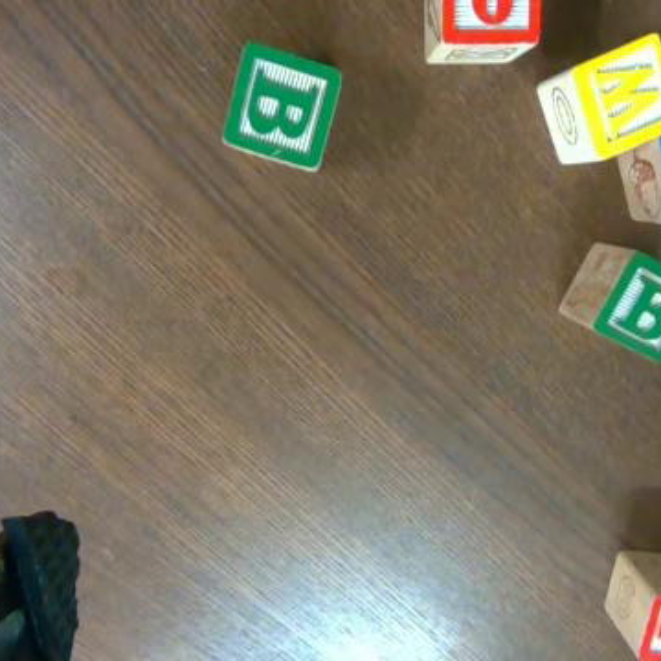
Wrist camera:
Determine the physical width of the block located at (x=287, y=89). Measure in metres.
0.030 m or so.
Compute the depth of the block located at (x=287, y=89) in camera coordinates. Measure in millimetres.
It's about 178 mm away.
